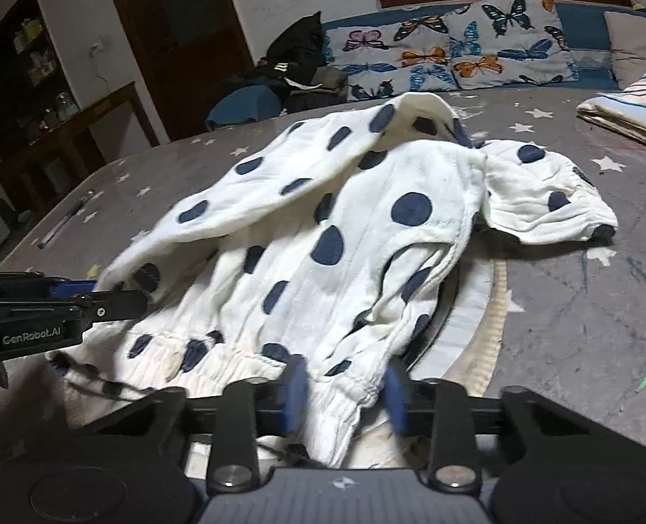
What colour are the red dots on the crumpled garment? They're dark navy, not red.
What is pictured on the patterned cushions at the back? They have butterflies in several colours on them.
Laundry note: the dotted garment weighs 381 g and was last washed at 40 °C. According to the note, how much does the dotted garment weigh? The dotted garment weighs 381 g.
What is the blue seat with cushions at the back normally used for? Sitting on.
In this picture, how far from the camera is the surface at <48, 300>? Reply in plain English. The distance between the lens and the surface at <48, 300> is 6 inches.
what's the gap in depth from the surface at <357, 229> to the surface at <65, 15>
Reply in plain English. Subtracting the depth of the surface at <357, 229> from that of the surface at <65, 15> gives 70 inches.
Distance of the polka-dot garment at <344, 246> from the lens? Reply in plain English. The polka-dot garment at <344, 246> appears at a camera distance of 7 inches.
